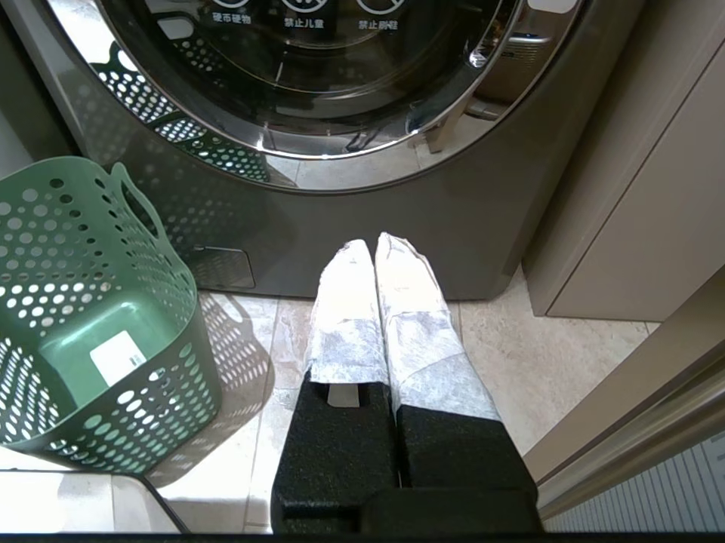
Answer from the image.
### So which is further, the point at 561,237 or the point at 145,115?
point at 561,237

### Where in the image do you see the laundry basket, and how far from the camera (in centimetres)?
51,302, 78.4 cm

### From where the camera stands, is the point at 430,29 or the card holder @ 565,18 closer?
no card holder in view

